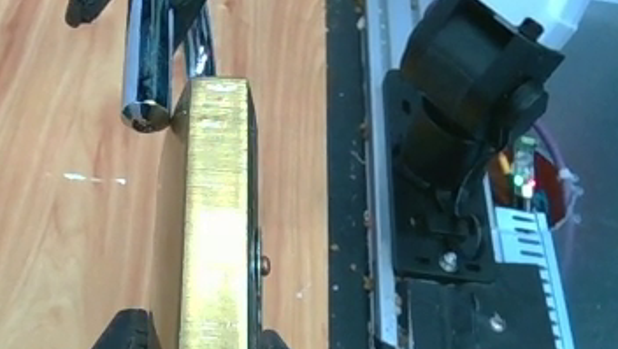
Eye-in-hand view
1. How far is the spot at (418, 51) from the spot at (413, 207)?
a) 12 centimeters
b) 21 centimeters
a)
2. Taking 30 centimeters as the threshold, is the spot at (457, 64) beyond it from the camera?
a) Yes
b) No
a)
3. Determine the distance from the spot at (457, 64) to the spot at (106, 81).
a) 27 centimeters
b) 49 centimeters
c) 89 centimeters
a)
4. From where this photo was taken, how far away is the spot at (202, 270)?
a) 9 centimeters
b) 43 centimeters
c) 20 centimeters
a)
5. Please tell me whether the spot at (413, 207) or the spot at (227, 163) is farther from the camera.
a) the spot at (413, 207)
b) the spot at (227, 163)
a)
